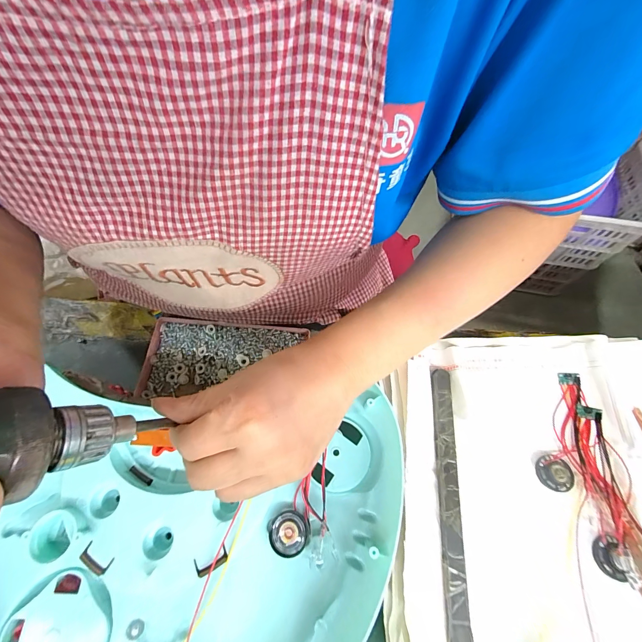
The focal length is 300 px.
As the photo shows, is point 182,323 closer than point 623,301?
Yes

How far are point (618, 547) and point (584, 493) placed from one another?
1.43 inches

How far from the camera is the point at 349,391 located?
19.1 centimetres

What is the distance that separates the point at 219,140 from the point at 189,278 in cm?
10.5

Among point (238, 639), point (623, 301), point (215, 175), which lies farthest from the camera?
point (623, 301)

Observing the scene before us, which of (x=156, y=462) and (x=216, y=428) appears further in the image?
(x=156, y=462)

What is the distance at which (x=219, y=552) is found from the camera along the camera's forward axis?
208 mm

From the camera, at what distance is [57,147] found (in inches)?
5.07

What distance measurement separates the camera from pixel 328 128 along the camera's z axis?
0.13 m

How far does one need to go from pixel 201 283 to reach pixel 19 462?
0.14 metres

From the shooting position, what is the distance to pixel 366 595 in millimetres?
192

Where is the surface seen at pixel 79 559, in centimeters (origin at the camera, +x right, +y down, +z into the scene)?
(-16.5, 16.3, 20.5)

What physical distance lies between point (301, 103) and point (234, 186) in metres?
0.05

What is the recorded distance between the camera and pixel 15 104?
116 millimetres

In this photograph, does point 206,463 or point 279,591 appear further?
point 279,591

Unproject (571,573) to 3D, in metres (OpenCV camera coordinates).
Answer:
(0.189, 0.190, 0.226)

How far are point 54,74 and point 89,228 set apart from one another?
0.07m

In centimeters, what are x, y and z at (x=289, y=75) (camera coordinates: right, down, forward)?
(-1.3, -9.7, 11.9)

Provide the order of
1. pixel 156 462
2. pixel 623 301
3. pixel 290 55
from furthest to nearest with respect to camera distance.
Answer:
1. pixel 623 301
2. pixel 156 462
3. pixel 290 55

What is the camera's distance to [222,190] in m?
0.14

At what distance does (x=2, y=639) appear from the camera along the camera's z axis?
193 millimetres

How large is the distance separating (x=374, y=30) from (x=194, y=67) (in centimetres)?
6.7

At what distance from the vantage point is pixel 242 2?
99mm
